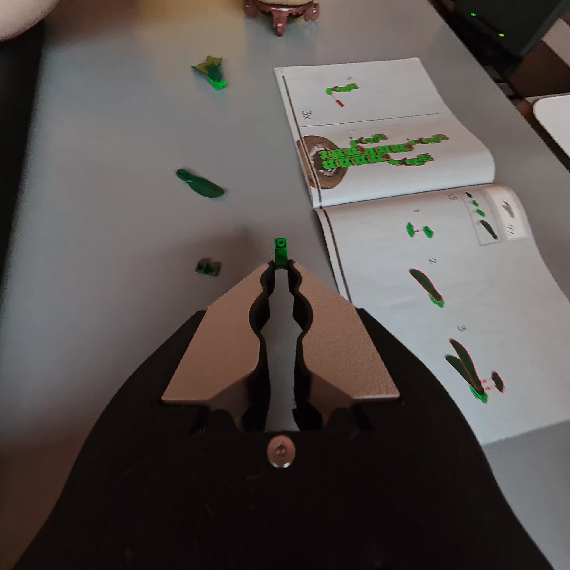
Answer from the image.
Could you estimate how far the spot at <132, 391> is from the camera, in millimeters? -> 66 mm.
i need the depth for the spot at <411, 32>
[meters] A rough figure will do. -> 0.31 m.
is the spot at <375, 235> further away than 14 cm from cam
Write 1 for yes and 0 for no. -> 1
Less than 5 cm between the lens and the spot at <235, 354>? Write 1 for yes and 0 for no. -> 0
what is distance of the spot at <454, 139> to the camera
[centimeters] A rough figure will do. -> 24 cm.
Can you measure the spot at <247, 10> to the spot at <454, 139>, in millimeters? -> 302 mm.
